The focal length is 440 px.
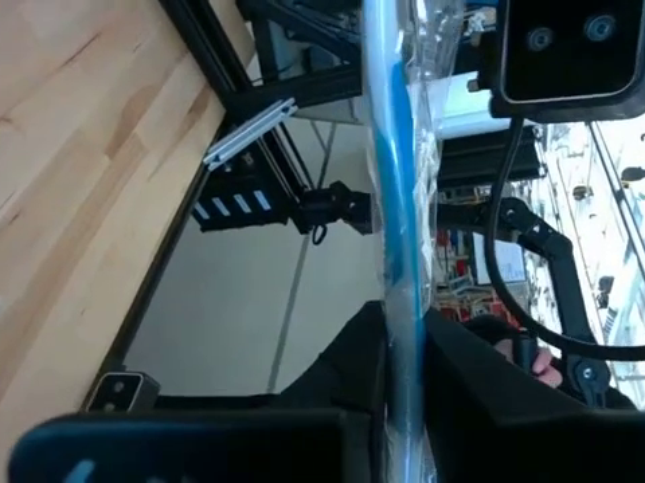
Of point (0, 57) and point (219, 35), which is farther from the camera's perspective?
point (219, 35)

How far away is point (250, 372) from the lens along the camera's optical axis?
2342 millimetres

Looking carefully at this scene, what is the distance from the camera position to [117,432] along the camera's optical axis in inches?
1.46

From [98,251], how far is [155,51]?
25.1 cm

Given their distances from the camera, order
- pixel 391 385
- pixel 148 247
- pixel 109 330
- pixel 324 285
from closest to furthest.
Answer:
1. pixel 391 385
2. pixel 109 330
3. pixel 148 247
4. pixel 324 285

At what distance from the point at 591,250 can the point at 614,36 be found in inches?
171.74

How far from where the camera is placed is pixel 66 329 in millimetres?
382

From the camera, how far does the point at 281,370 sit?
2536 mm

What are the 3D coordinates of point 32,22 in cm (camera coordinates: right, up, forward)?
(-24.3, 18.5, 38.8)

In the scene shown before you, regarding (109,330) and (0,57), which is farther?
(109,330)

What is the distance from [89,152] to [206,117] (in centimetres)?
20.6

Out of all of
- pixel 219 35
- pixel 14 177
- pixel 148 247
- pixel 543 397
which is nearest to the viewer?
pixel 543 397

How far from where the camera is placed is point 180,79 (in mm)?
560

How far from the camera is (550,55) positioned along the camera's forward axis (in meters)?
0.140

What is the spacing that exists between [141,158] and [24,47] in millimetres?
137

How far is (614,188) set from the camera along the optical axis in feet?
11.763

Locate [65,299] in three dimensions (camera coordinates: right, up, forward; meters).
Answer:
(-0.216, -0.050, 0.384)

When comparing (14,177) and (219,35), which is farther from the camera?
(219,35)

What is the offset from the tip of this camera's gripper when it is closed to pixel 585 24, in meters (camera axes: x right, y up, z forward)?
(0.066, 0.091, 0.026)

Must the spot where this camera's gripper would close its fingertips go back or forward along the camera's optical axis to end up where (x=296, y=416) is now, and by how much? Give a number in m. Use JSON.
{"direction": "back", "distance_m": 0.072}

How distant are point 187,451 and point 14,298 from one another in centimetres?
38.1

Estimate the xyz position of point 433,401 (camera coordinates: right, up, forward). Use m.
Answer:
(0.022, -0.031, 0.083)

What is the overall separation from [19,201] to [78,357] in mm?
137

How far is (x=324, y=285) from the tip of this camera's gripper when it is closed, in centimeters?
307.5

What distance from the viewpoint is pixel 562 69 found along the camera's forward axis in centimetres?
13.8

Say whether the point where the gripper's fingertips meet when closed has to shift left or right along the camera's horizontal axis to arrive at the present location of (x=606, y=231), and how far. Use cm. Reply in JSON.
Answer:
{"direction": "right", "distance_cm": 254.7}

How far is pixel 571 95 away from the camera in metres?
0.137
